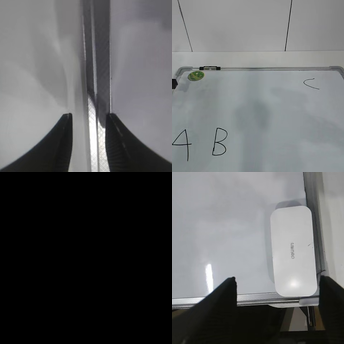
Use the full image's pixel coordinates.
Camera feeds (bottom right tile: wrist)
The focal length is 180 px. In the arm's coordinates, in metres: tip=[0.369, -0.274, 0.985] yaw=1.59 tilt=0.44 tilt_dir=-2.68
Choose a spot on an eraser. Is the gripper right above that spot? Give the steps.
Eraser: at (293, 251)
Spot straight below the gripper: (294, 265)
Offset right in the image ≈ -0.001 m
Offset up in the image ≈ 0.020 m
Image right, in the arm's axes = (cos(yaw), sin(yaw)) = (cos(1.59), sin(1.59)) = (-0.019, 1.000)
Image up, in the arm's axes = (-sin(yaw), cos(yaw)) = (-1.000, -0.019)
Move = offset right × image right + offset up × image up = -0.001 × (-0.019, 1.000) + 0.020 × (-1.000, -0.019) = (-0.020, -0.001) m
New position = tip + move = (0.369, -0.274) + (-0.020, -0.001) = (0.349, -0.275) m
Length of the move = √((-0.020)² + (-0.001)²) = 0.02002 m
Lined up (within 0.02 m)? 0.02002 ≥ 0.02, so no
